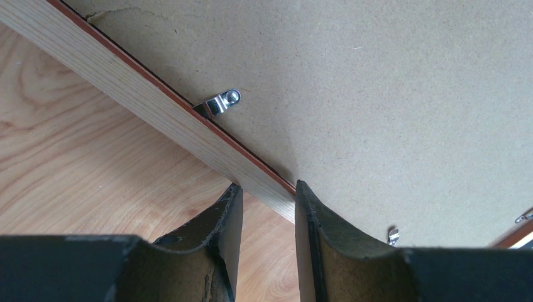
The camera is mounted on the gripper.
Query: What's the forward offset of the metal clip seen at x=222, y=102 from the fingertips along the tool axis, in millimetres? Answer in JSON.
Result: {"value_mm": 19}
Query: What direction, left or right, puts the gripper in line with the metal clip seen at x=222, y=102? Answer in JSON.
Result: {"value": "left"}
